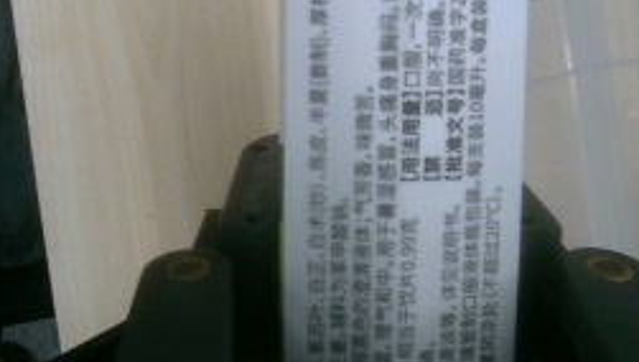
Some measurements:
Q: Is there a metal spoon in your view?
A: No, there is no metal spoon in view.
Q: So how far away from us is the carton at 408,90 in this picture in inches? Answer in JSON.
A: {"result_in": 2.7}
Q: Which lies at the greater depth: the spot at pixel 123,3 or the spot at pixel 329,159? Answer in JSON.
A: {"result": "spot at pixel 123,3"}
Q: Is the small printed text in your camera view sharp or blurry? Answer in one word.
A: Blurry
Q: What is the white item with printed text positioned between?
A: The black gripper parts
